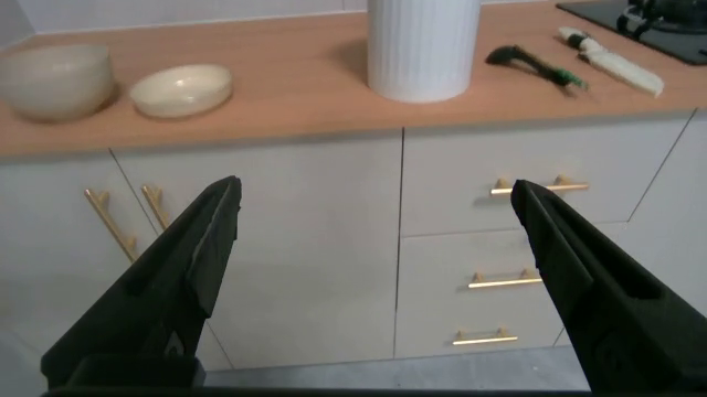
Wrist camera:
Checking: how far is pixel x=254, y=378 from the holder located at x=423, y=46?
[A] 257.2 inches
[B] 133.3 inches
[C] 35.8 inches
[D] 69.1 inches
C
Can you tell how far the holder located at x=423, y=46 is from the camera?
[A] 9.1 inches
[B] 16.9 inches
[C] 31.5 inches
B
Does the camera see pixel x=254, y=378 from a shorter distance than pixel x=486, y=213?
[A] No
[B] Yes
A
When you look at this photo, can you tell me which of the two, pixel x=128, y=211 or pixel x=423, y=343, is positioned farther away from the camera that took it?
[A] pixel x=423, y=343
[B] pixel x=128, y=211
A
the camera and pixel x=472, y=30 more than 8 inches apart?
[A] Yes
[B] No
A
